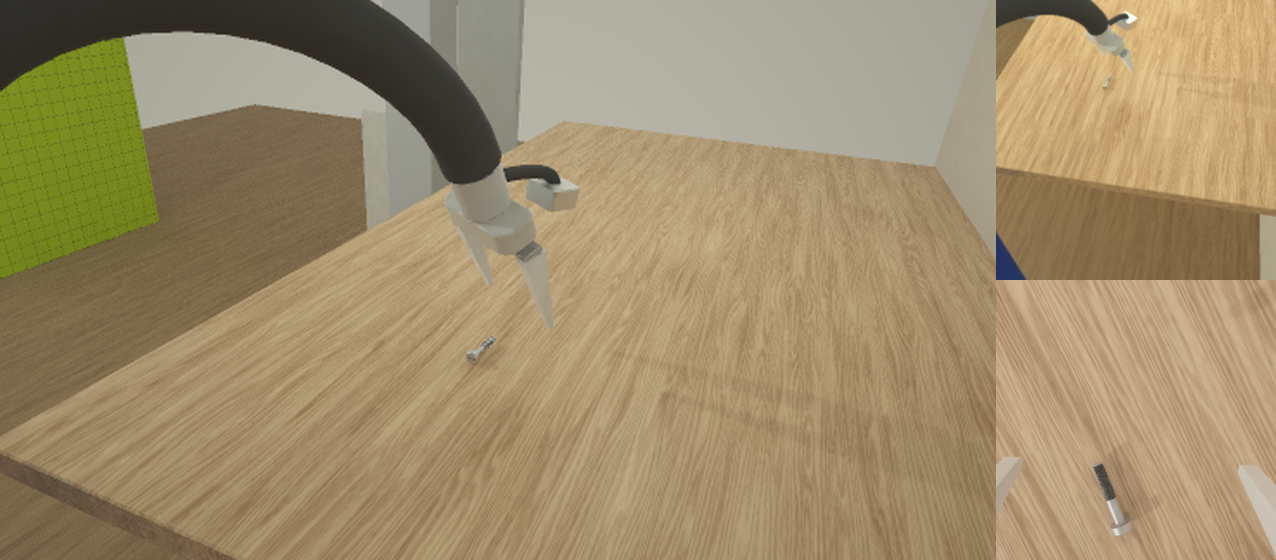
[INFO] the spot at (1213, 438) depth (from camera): 6.6 inches
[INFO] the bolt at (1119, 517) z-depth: 6.5 inches
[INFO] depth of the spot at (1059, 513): 7.0 inches
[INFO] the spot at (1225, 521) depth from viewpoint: 6.7 inches
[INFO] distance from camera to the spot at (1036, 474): 7.0 inches
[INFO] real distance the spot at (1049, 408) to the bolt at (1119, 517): 3.5 inches
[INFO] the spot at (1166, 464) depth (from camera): 6.8 inches
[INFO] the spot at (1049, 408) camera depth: 6.9 inches
